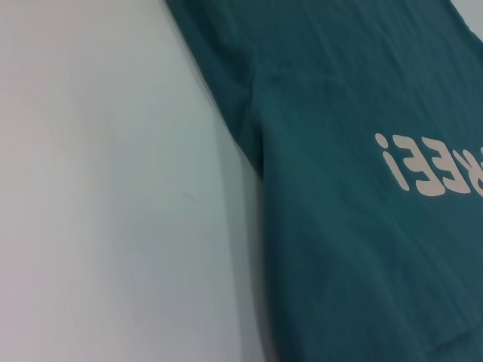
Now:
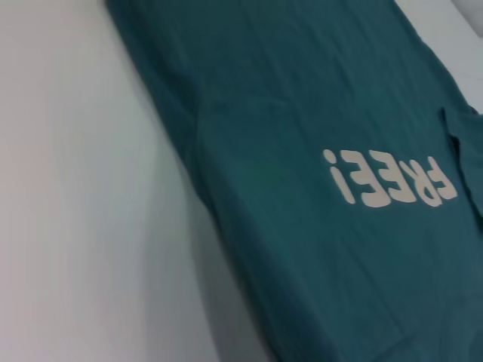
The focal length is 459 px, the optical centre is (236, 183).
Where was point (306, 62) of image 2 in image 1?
[355, 43]
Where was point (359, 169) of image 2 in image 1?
[412, 155]
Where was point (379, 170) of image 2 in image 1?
[433, 158]
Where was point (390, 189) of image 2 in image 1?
[444, 179]
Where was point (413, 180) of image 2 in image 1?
[467, 171]
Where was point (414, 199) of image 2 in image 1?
[468, 190]
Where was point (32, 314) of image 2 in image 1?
[80, 283]
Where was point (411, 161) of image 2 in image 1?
[464, 151]
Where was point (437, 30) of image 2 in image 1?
[482, 22]
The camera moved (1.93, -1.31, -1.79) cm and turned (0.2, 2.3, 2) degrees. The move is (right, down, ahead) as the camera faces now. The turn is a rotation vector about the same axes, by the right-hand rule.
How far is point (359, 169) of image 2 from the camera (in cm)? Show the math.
Match in image 1: (412, 155)
Lens distortion: small
Corrected for the turn = (412, 155) rotated by (-0.2, -2.3, -2) degrees = (390, 151)
Disparity in x = 390 − 359 = 31 px
Pixels from centre = 390 − 236 = 154 px
Depth = (focal length × move right − pixels from centre × move ahead) / disparity = (459 × 1.93 − 154 × (-1.79)) / 31 = (885.87 − (-275.66)) / 31 = 1161.53 / 31 = 37.5 cm
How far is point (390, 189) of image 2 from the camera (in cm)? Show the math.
Match in image 1: (444, 179)
Lens distortion: small
Corrected for the turn = (444, 179) rotated by (-0.2, -2.3, -2) degrees = (422, 174)
Disparity in x = 422 − 390 = 32 px
Pixels from centre = 422 − 236 = 186 px
Depth = (focal length × move right − pixels from centre × move ahead) / disparity = (459 × 1.93 − 186 × (-1.79)) / 32 = (885.87 − (-332.94)) / 32 = 1218.81 / 32 = 38.1 cm
